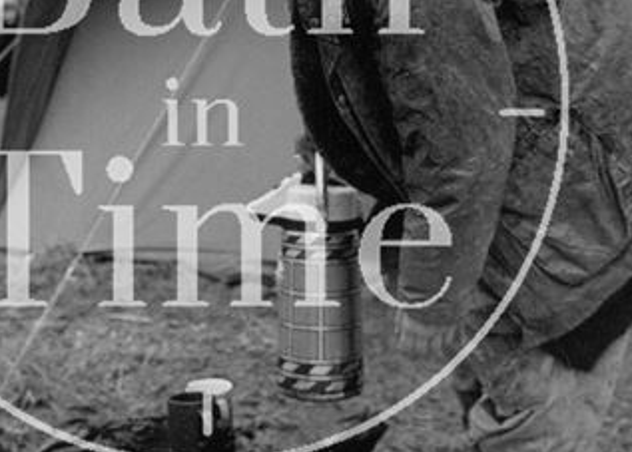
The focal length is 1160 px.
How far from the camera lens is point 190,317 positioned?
5.18 metres

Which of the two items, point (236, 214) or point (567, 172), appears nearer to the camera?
point (567, 172)

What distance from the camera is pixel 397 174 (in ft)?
7.75

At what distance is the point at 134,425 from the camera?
277cm

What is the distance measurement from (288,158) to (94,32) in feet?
3.99

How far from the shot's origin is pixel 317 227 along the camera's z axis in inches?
104

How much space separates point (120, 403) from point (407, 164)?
2.18 meters

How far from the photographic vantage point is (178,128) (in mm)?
5695

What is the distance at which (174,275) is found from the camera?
574 cm

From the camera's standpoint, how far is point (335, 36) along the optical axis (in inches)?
86.5

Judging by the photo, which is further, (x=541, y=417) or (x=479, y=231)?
(x=541, y=417)

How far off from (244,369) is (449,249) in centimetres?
242

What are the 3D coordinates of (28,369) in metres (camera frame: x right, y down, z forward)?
(-1.06, 0.53, 4.28)

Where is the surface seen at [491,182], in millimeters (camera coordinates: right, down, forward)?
(308, -79, 2097)

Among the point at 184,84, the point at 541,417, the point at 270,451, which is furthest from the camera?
the point at 184,84

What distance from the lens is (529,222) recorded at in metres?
2.32

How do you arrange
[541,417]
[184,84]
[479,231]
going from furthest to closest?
[184,84] → [541,417] → [479,231]

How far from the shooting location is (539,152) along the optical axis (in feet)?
7.52

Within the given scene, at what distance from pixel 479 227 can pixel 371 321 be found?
2.75m

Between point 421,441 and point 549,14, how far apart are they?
182 cm

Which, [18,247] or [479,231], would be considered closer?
[479,231]

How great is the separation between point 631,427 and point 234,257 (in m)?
2.38

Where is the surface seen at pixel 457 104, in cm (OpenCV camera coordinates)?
(24, -21, 204)
